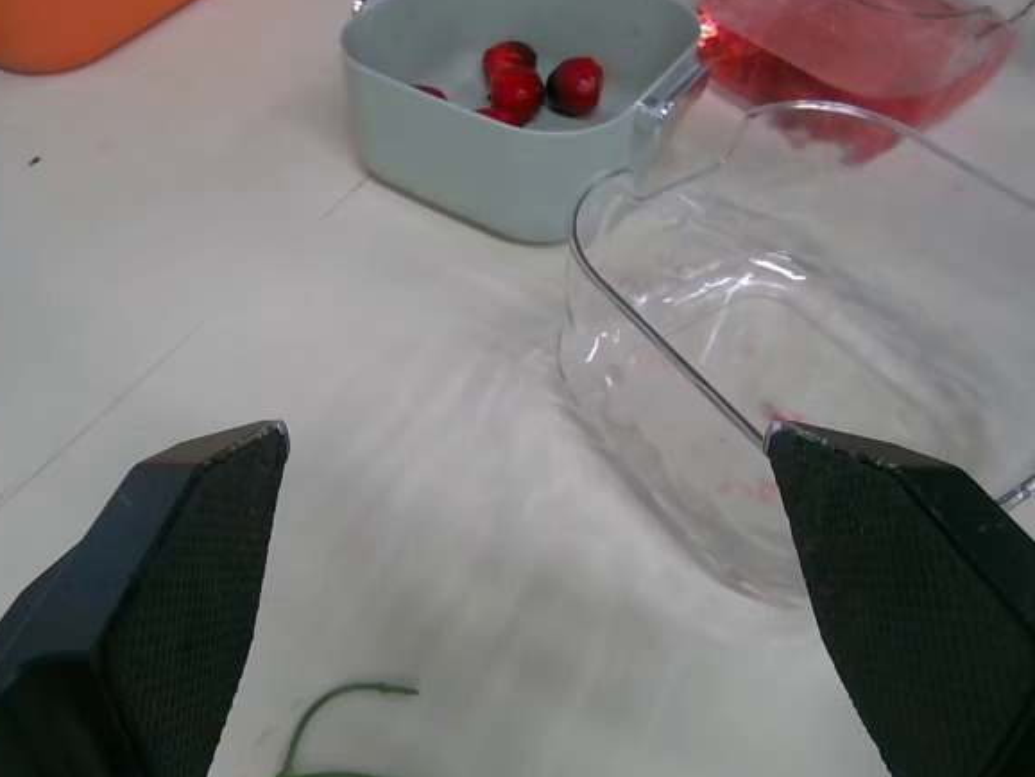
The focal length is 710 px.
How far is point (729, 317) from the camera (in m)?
0.299
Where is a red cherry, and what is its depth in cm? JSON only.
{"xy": [575, 83], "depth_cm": 37.2}
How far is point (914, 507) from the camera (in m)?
0.069
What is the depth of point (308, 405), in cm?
26.9
